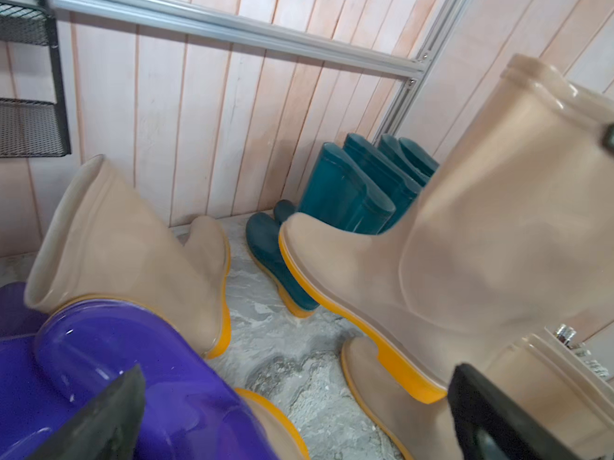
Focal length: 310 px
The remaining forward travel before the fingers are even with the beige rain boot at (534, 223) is 14.3cm.
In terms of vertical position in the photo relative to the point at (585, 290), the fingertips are further down.
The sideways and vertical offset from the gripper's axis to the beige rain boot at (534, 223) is 18.0cm to the right and 3.3cm down.
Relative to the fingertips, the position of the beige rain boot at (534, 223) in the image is higher.
